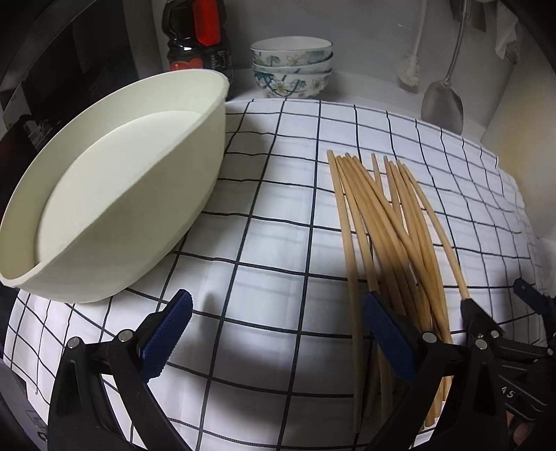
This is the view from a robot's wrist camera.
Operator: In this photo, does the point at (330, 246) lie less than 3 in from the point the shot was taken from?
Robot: No
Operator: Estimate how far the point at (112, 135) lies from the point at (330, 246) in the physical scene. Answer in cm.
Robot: 32 cm
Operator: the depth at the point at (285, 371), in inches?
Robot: 4 in
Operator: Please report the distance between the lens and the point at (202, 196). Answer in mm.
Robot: 142 mm
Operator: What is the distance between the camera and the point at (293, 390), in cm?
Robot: 10 cm
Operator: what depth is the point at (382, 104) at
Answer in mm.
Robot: 314 mm
